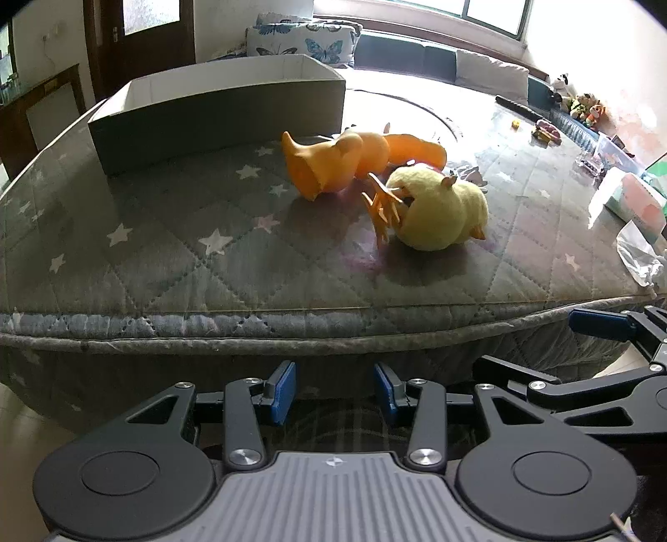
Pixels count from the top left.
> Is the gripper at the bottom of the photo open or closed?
The gripper is open, with a gap between its blue-tipped fingers.
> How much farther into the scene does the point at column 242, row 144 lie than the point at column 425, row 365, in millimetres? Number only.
104
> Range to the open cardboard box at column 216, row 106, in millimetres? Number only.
244
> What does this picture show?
A black gripper with blue-tipped fingers faces a bed with a star-patterned quilted cover, on which lie a yellow plush toy, an orange object and a large open box.
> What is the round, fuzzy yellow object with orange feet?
It is a plush toy that looks like a chick or duck.
